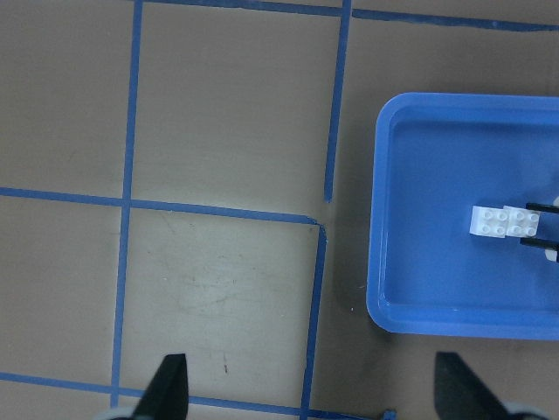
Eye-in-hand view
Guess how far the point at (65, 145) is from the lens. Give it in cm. about 48.8 cm
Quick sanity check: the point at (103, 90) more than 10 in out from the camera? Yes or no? yes
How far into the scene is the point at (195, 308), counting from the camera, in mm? about 497 mm
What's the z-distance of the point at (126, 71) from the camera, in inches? about 18.8 in
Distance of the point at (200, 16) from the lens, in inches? about 18.4 in
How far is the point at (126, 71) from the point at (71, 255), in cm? about 23.3 cm
